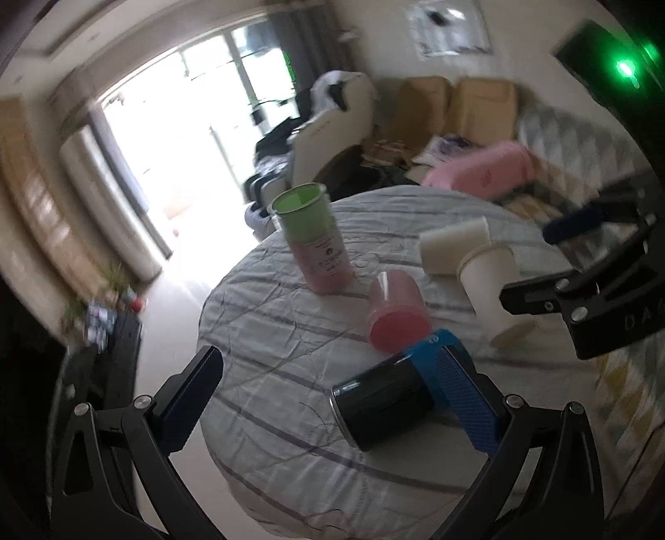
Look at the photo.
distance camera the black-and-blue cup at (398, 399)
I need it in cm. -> Looks like 16.1 centimetres.
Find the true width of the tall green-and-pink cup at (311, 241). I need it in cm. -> 6.1 centimetres or so.
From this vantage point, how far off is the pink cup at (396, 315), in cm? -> It's about 22.1 centimetres away.
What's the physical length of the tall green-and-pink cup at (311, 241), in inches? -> Somewhere around 5.7 inches.
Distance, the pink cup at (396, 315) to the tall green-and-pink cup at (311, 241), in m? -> Somewhere around 0.125 metres.
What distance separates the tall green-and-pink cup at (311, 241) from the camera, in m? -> Depth: 0.284 metres.
